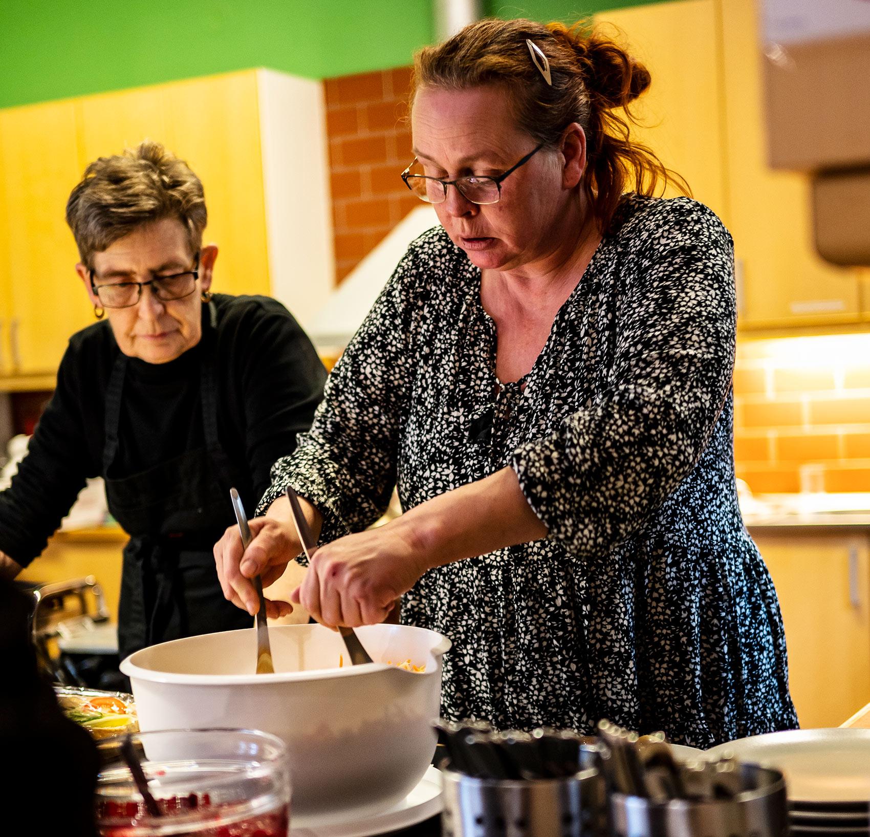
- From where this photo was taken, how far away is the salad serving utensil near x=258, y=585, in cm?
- 190.6 cm.
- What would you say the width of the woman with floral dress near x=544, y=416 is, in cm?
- Close to 53.2 cm.
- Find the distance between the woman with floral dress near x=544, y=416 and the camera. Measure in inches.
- Close to 80.3 in.
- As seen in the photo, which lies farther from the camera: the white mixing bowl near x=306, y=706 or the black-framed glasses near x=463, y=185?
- I'd go with the black-framed glasses.
